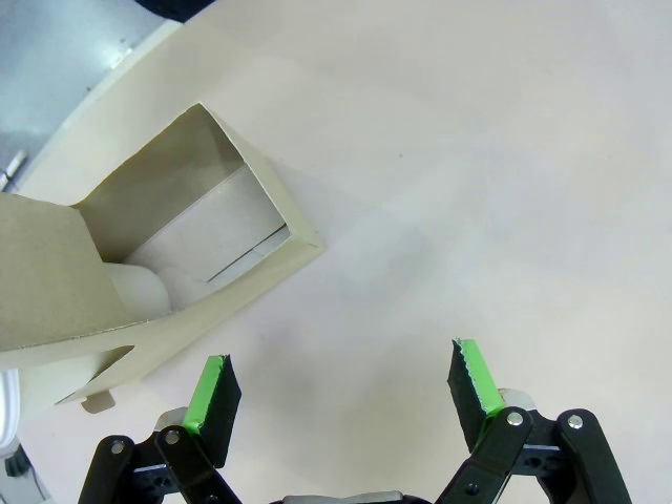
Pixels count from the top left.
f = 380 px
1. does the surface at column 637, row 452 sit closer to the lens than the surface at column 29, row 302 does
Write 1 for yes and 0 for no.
0
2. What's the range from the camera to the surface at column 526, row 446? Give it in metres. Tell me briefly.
It's about 0.083m away.
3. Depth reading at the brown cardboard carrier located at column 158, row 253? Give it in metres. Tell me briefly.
0.264m or so.
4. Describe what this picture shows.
An open cardboard box with a white rounded object inside sits on a pale surface, with two black gripper fingers with green pads at the bottom of the view.
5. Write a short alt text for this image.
An open gripper near a cardboard box on a pale tabletop.
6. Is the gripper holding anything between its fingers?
No, the space between the fingers is empty.
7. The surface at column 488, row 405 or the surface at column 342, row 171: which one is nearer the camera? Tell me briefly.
That's the surface at column 488, row 405.
